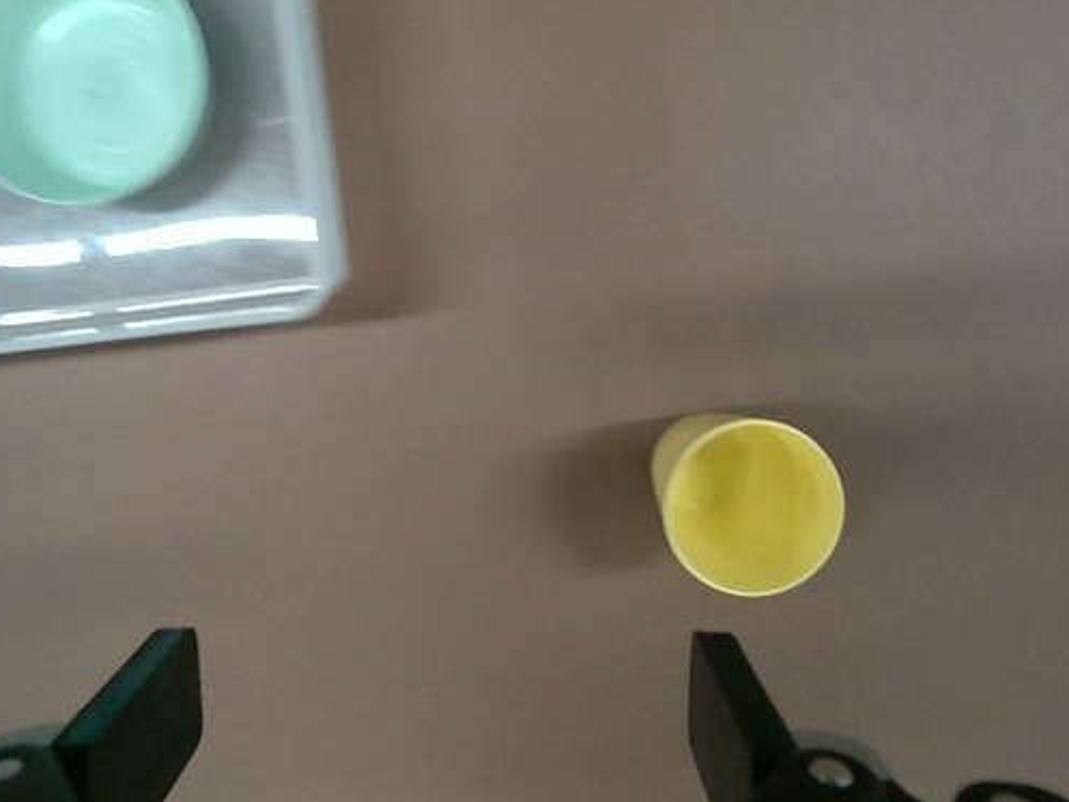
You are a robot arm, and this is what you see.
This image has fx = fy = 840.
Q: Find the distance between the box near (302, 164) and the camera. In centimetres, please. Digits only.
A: 41.1
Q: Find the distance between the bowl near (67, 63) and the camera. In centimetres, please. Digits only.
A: 40.6
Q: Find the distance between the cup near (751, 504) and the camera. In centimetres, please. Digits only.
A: 39.8
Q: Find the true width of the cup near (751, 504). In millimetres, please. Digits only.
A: 77
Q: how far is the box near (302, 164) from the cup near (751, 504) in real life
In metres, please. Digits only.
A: 0.274
